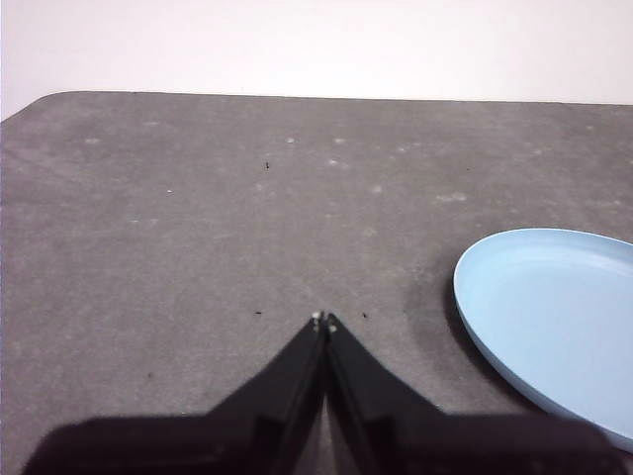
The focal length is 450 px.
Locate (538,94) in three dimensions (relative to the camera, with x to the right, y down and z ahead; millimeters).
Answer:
(373, -251, 786)

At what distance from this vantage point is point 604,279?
13.67 inches

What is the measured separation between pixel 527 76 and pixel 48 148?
72.6 cm

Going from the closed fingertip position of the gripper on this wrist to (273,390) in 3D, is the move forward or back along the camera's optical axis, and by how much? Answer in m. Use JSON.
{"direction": "back", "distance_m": 0.046}

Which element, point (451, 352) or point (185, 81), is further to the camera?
point (185, 81)

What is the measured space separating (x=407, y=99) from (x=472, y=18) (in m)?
0.152

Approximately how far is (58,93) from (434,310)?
26.56 inches

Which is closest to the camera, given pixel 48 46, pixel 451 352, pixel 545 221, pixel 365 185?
pixel 451 352

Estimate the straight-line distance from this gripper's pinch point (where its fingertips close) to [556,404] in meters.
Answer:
0.153

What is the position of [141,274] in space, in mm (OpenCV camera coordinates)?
(-133, 27, 330)

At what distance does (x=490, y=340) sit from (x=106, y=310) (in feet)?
0.818

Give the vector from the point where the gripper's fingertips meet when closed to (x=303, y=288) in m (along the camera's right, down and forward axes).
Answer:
(-0.015, 0.010, 0.195)

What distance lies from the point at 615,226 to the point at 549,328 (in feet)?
0.663

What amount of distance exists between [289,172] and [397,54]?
359 mm

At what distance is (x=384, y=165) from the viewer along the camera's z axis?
1.733 feet

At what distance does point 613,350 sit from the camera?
0.936 ft

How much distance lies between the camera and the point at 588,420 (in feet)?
0.713

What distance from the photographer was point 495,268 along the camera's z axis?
0.344 meters

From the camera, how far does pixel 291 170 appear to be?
0.499 metres

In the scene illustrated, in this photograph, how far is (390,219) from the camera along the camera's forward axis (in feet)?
1.382

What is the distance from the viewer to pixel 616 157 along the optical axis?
0.586 m

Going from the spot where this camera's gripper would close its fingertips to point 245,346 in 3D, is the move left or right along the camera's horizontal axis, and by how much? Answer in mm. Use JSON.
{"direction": "left", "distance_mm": 48}

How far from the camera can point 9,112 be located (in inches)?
28.29

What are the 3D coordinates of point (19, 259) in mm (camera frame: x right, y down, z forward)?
(-228, 16, 337)

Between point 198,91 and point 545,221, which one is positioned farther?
point 198,91

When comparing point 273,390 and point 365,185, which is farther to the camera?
point 365,185

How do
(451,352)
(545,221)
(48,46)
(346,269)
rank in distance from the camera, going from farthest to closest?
(48,46) > (545,221) > (346,269) > (451,352)
